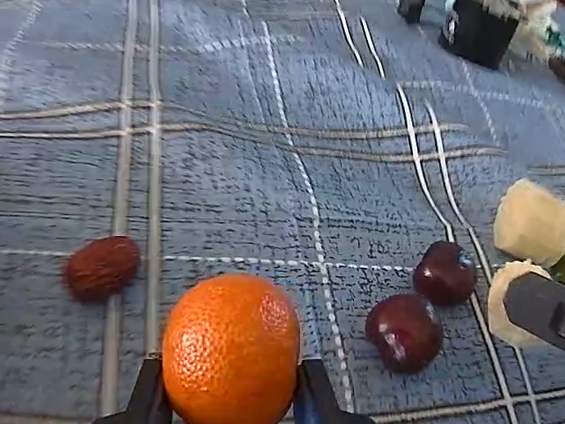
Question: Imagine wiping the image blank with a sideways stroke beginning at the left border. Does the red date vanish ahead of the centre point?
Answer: yes

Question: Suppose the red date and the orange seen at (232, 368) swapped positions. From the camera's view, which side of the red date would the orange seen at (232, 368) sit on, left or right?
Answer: left

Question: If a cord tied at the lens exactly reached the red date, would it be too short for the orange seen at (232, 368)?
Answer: no

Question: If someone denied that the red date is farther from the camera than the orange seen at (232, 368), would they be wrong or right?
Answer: wrong

